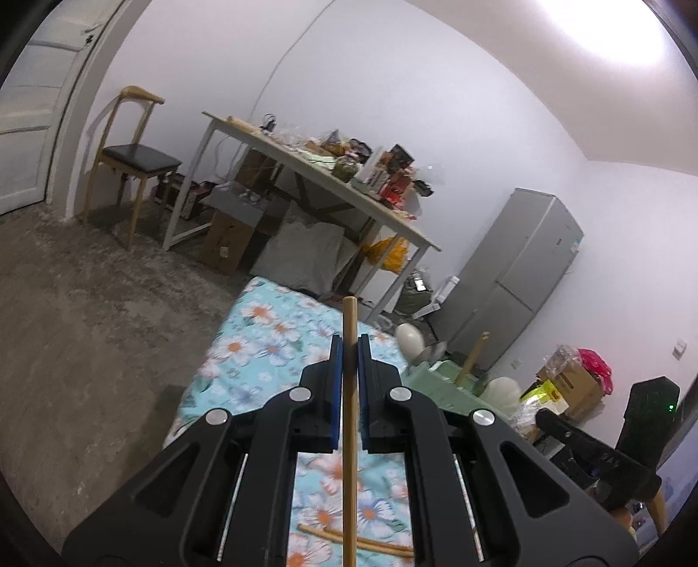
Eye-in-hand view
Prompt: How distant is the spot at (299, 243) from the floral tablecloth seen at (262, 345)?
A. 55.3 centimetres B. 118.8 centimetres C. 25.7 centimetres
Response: B

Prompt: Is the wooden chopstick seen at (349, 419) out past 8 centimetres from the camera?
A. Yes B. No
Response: A

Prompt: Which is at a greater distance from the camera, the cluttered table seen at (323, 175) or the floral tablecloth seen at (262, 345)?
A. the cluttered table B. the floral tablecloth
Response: A

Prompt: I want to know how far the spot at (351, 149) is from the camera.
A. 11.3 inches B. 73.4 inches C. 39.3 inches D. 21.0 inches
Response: B

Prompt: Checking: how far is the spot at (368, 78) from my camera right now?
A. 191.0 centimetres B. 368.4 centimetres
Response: A

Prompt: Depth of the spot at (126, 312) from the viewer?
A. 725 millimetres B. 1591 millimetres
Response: A

